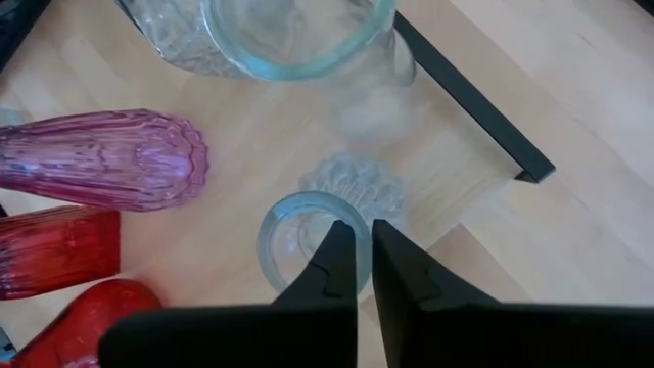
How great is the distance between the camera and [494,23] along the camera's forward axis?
1.071ft

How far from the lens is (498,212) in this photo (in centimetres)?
33.0

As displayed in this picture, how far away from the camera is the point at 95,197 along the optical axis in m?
0.186

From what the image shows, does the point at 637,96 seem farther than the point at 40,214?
Yes

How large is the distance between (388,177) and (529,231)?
0.665 feet

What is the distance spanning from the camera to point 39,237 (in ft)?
0.699

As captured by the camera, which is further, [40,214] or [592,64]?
[592,64]

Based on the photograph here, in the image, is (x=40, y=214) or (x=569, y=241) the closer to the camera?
(x=40, y=214)

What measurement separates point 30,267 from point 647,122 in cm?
50.0

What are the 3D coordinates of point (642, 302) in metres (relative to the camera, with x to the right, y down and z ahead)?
(0.294, 0.109, 0.305)

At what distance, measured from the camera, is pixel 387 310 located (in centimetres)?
7.8

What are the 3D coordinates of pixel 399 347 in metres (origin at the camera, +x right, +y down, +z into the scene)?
(0.016, 0.035, 0.070)

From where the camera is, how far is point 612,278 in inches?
12.17

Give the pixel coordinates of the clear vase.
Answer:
[308, 240]

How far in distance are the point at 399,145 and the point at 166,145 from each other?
14.7 cm

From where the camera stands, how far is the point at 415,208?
8.22 inches

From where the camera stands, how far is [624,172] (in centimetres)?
30.4

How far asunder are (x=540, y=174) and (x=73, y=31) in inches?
22.69
